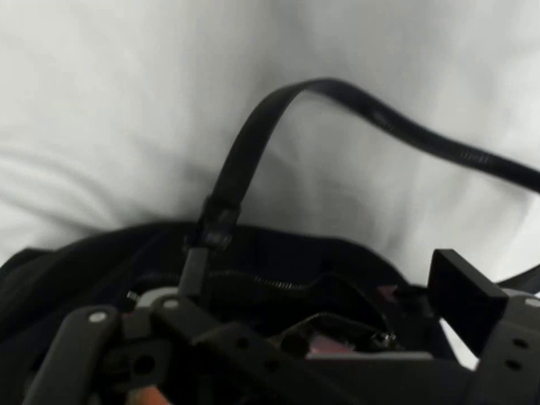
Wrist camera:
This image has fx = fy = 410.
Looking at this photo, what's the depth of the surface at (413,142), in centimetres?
30.2 cm

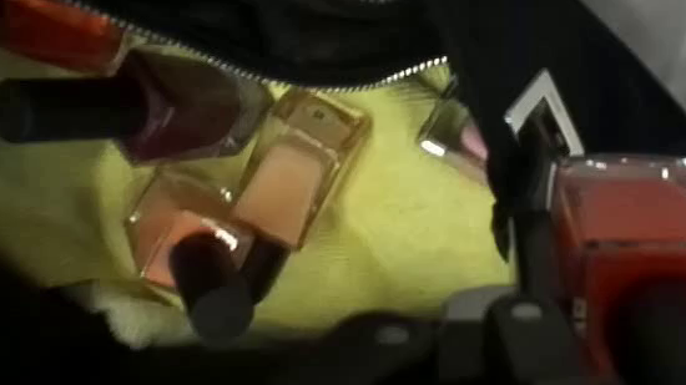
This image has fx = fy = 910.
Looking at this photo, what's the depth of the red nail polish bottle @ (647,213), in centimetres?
14.4 cm

